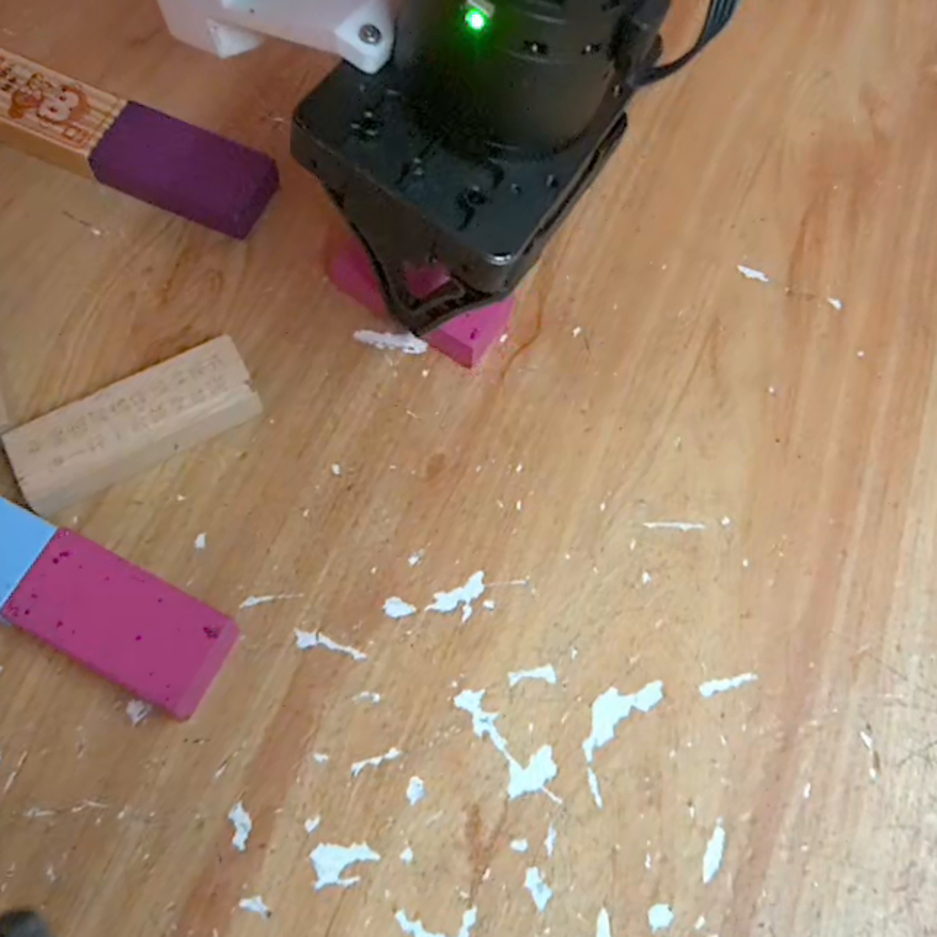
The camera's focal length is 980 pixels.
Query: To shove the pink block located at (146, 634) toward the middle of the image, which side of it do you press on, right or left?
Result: left
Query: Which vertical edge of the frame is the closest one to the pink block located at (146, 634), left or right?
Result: left
